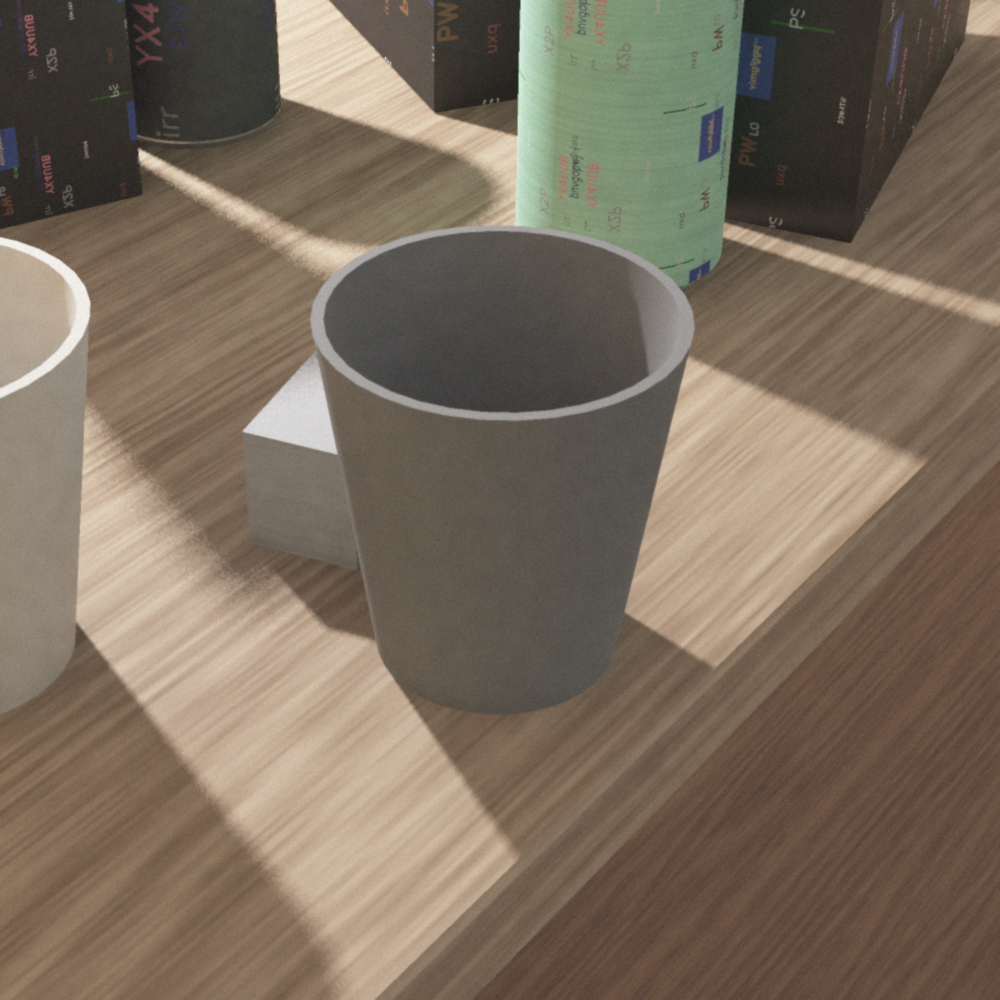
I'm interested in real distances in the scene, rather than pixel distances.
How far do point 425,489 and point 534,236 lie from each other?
0.09 metres

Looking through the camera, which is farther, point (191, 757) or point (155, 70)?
point (155, 70)

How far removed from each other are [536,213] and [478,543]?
0.23 metres

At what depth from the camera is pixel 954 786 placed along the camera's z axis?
5.602 feet

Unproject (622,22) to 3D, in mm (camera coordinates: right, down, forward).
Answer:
(37, -143, 618)

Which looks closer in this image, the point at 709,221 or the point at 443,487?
the point at 443,487

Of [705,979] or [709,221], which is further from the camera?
[705,979]

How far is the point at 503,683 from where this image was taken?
0.50 m

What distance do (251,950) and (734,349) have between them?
0.936 feet

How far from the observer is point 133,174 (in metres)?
0.73

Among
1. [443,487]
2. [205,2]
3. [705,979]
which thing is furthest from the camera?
[705,979]

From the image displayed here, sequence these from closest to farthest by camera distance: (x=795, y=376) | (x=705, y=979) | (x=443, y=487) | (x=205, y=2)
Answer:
(x=443, y=487), (x=795, y=376), (x=205, y=2), (x=705, y=979)

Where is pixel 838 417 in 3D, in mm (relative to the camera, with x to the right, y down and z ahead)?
(103, -25, 625)

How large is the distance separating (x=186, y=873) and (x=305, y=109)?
0.41m

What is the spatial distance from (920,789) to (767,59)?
43.96 inches

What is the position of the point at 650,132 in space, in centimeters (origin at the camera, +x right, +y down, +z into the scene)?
(4.7, -11.4, 63.9)

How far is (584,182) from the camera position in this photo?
65.1 cm

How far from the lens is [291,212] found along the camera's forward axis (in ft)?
2.39

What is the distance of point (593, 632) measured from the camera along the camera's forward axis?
0.50 metres

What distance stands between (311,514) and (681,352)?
13.0 centimetres

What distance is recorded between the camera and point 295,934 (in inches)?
17.76

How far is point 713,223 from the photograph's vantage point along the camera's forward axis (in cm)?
67.4

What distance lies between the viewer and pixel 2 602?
0.48 meters
